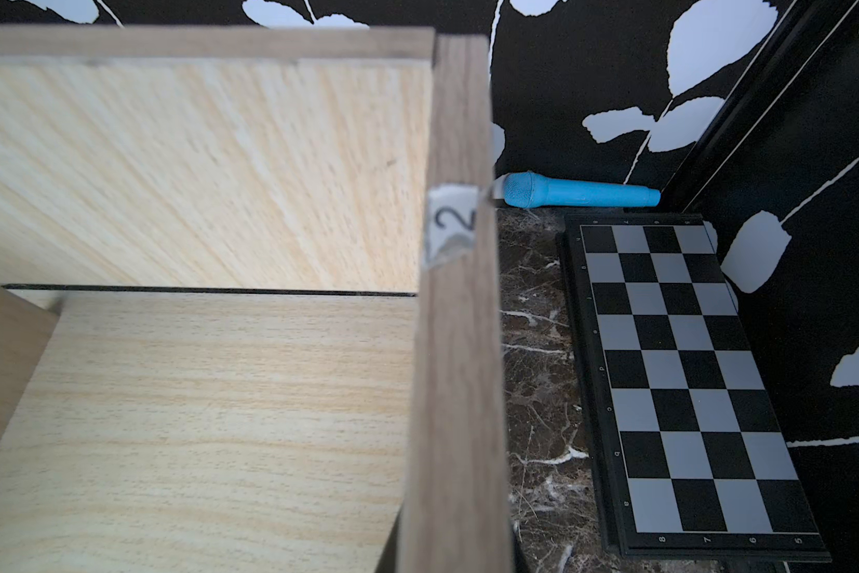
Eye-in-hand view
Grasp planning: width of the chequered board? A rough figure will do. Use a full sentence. To fit around the chequered board, the fingers should spread 180 mm.
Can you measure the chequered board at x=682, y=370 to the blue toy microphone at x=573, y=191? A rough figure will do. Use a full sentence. The estimated distance from the blue toy microphone to the chequered board is 259 mm.
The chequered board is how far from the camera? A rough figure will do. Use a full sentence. In this image, the depth of the chequered board is roughly 369 mm.
